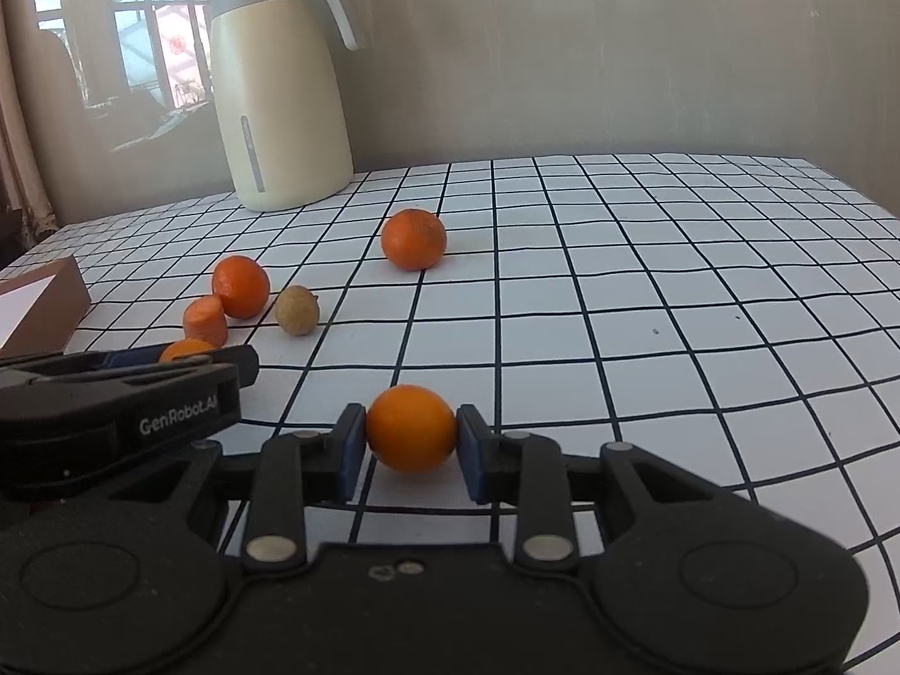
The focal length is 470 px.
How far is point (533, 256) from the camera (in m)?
0.296
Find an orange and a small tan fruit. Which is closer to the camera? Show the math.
Orange: pixel (410, 426), depth ~ 13.1 cm
Small tan fruit: pixel (295, 304), depth ~ 24.4 cm
Depths: 13.1 < 24.4
Closer to the camera: orange
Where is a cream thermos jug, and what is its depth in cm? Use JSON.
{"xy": [281, 119], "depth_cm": 41.0}
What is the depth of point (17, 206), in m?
0.607
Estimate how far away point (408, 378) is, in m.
0.213
